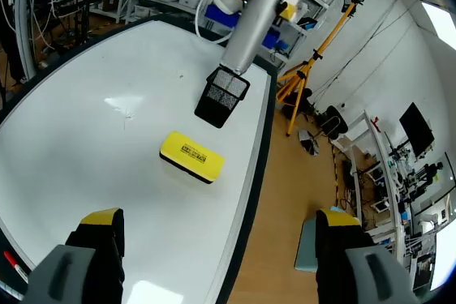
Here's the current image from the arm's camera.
How much length does the yellow eraser have, in cm? No need to be exact.
11 cm
what is distance of the yellow eraser to the camera
In cm, please. No need to be exact.
28 cm
